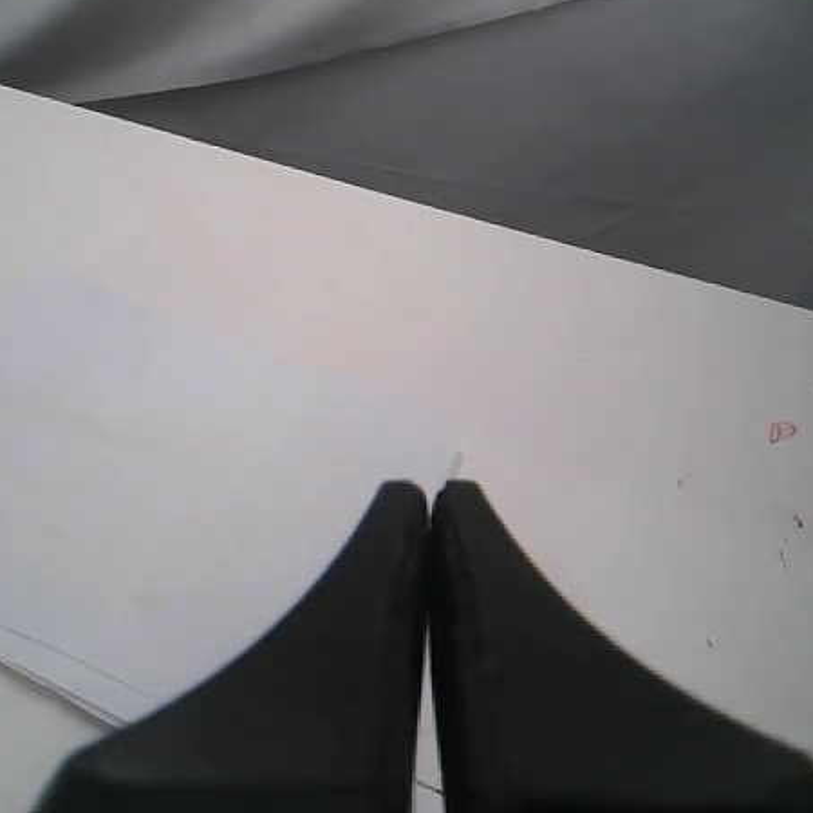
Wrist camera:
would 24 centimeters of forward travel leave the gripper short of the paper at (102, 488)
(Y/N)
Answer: Y
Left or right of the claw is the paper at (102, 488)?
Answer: left
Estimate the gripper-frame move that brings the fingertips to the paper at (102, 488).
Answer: 16.0 centimeters left, 15.7 centimeters down, 30.7 centimeters forward
